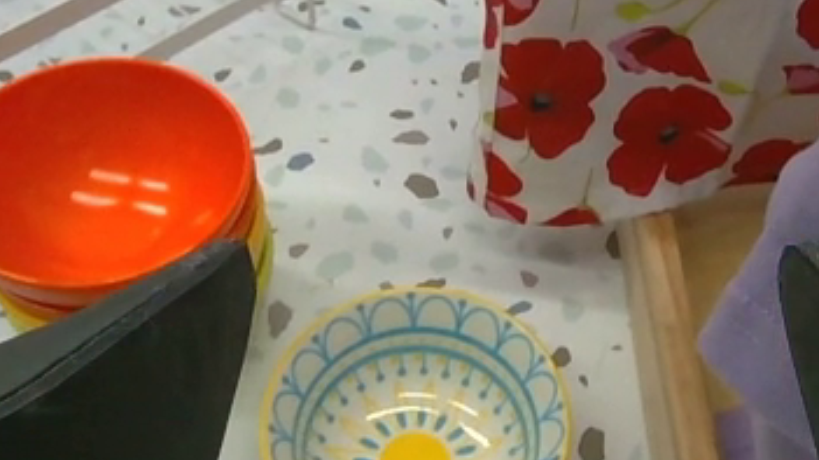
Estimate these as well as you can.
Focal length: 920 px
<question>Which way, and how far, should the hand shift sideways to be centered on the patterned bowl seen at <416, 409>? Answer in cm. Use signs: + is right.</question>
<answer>-4.5</answer>
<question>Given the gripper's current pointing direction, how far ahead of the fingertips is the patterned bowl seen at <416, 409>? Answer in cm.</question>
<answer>9.3</answer>
